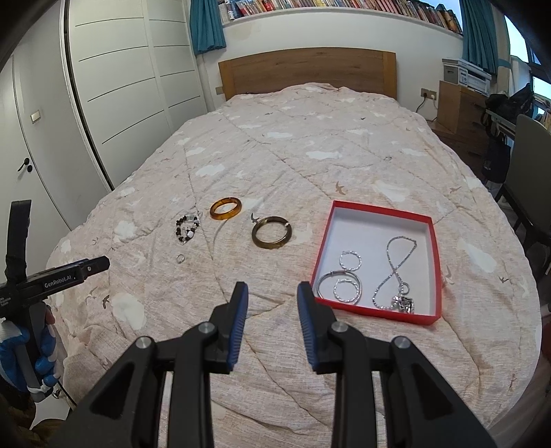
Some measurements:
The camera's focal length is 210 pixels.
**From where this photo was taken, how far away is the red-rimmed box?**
26.6 centimetres

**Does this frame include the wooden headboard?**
Yep

